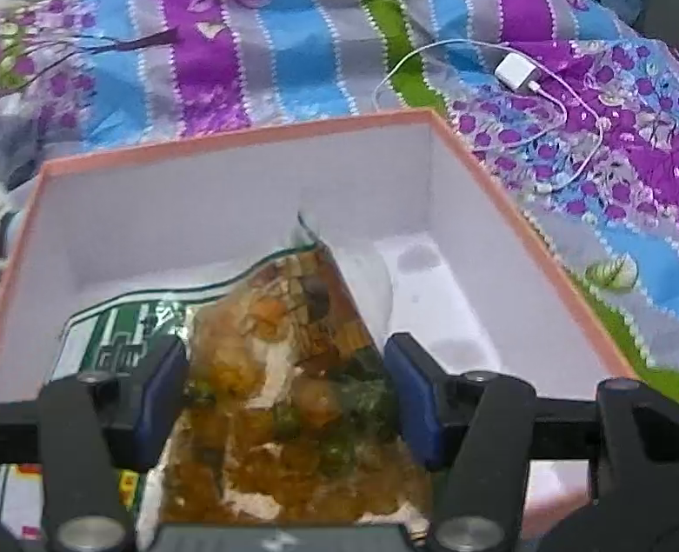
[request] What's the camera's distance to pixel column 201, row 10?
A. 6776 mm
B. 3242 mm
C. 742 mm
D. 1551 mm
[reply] C
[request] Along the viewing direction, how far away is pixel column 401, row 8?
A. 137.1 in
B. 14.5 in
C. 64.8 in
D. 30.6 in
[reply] D
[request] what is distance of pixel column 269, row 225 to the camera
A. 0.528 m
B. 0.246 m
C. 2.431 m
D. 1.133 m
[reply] A
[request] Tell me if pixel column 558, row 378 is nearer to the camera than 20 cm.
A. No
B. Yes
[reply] A
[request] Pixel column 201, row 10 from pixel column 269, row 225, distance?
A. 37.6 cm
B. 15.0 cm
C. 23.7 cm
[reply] A
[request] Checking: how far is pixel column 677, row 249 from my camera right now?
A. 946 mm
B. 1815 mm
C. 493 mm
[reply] C
